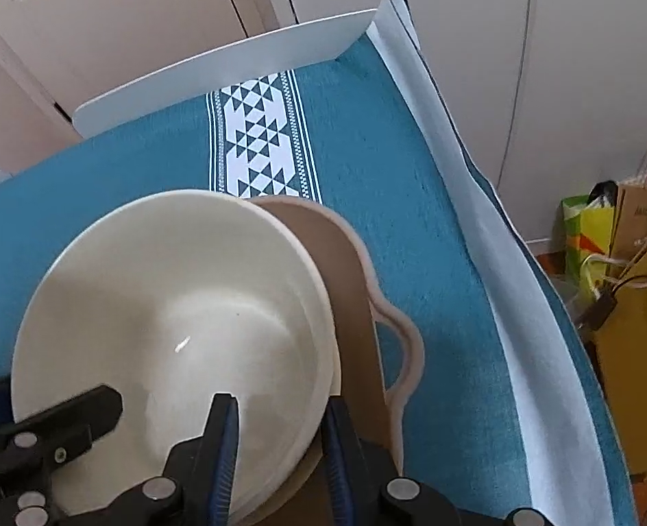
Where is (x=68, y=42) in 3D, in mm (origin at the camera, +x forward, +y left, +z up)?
(1056, 796, 747)

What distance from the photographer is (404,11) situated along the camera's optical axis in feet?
0.748

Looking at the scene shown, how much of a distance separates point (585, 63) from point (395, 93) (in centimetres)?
46.6

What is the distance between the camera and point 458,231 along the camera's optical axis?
0.706 feet

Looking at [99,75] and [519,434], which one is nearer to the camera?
[519,434]

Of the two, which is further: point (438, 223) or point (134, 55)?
point (134, 55)

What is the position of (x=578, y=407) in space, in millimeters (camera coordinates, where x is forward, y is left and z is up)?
(139, -104, -54)

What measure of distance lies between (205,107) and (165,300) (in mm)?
201

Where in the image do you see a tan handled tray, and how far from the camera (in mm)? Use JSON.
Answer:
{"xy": [360, 301], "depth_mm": 149}

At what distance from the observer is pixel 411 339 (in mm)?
134

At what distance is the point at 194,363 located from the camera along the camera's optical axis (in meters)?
0.159

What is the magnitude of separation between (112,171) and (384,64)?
21.9 cm

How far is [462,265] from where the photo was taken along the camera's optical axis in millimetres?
207

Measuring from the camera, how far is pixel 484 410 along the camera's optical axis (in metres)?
0.173

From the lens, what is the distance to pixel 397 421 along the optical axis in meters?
0.126

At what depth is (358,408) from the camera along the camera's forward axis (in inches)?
5.24

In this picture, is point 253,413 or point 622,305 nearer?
point 253,413

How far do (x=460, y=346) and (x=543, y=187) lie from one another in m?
0.693
